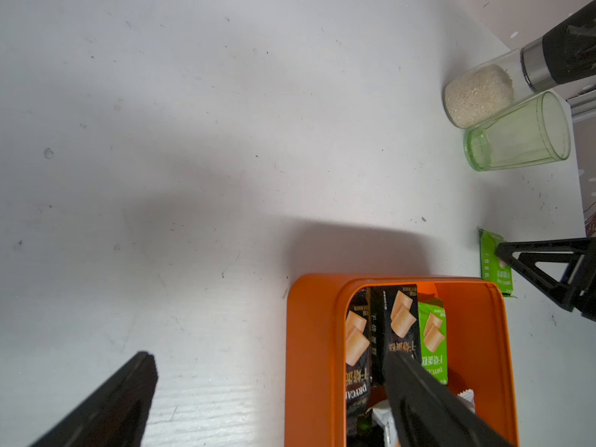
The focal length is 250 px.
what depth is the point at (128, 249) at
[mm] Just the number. 140
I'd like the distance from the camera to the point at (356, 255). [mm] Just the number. 235
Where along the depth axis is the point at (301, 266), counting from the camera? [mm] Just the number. 203
